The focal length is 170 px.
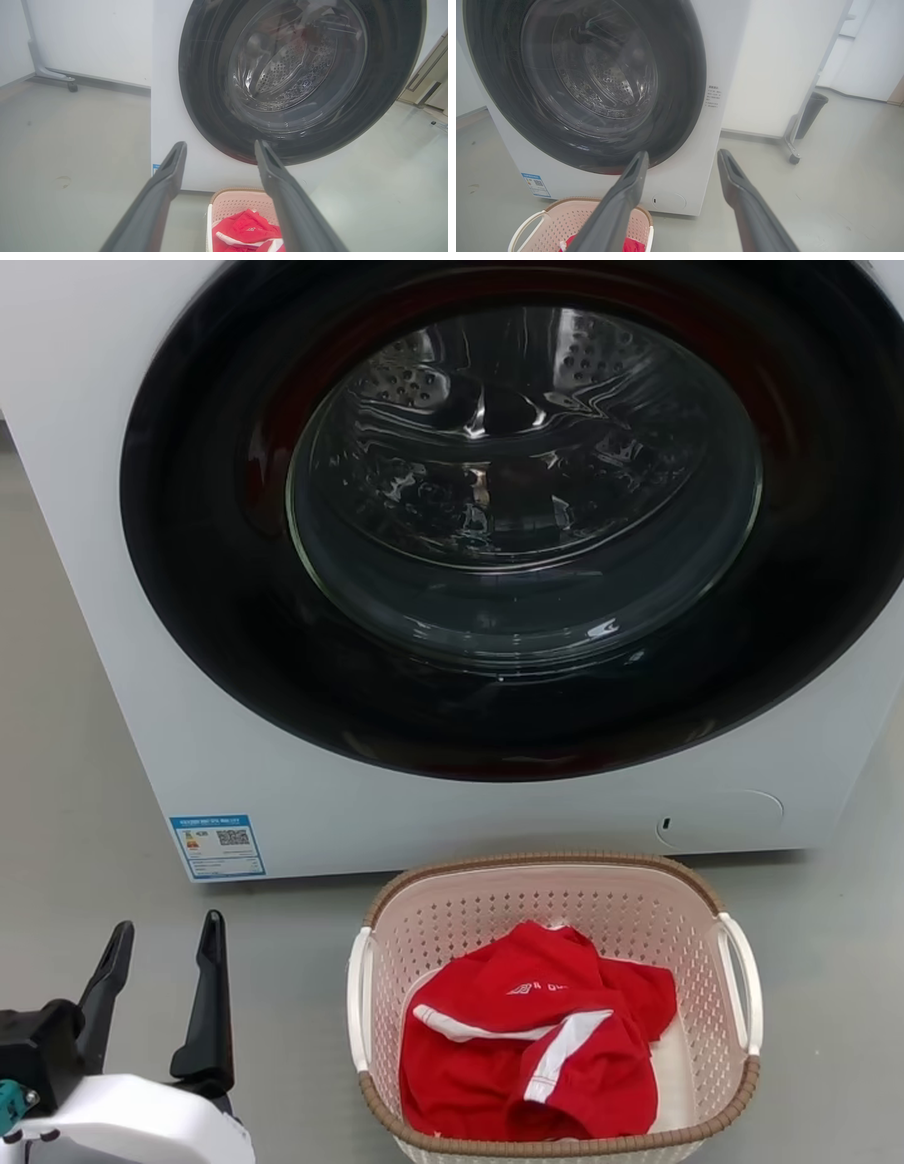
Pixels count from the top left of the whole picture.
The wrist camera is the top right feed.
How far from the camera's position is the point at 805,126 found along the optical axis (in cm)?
105.1

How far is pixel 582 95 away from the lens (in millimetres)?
426

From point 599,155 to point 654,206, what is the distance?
0.787 feet

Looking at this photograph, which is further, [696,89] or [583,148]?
[583,148]

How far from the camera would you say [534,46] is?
0.34 meters

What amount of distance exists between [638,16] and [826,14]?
32.59 inches

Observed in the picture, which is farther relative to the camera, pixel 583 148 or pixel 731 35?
pixel 583 148

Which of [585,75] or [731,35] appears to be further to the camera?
[585,75]

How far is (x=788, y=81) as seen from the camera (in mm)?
829

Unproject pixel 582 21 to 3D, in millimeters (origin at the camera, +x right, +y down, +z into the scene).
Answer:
(-184, -224, 320)

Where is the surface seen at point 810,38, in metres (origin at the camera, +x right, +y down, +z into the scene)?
(0.564, -0.434, 0.716)

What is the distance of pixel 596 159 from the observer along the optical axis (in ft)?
1.45

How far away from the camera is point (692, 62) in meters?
0.27

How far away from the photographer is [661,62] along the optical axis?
29.5 cm

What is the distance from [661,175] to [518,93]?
369 millimetres

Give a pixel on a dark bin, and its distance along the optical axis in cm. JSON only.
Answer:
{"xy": [809, 112], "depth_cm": 100.7}

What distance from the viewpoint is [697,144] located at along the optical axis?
0.40 m

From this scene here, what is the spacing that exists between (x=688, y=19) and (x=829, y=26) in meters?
0.81

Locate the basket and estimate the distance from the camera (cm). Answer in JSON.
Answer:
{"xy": [558, 220], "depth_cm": 46.2}
